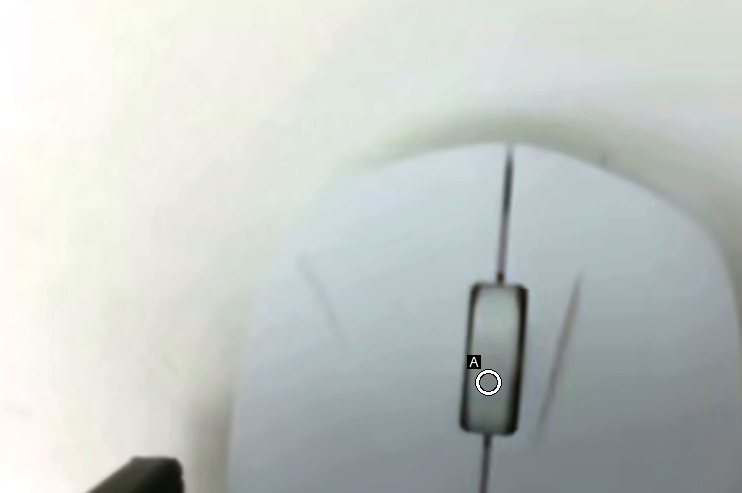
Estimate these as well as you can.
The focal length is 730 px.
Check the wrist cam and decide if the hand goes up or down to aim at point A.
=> up
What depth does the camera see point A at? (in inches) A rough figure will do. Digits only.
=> 3
